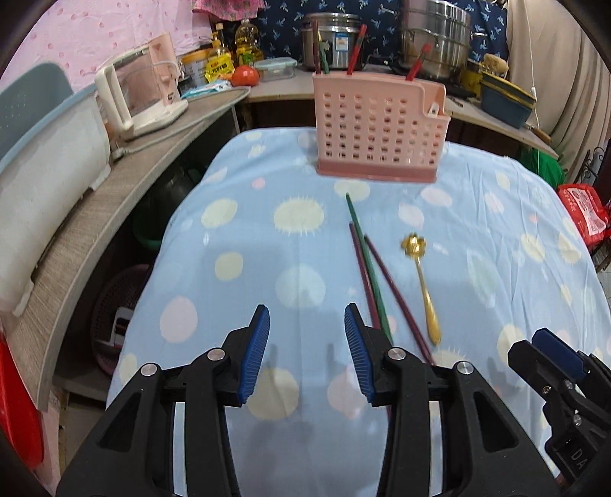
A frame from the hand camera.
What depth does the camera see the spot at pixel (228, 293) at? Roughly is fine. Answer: About 22 cm.
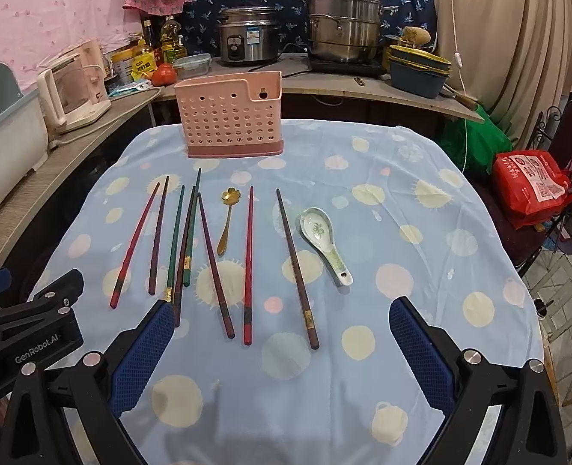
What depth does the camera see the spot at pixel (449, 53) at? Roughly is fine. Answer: About 79 cm.
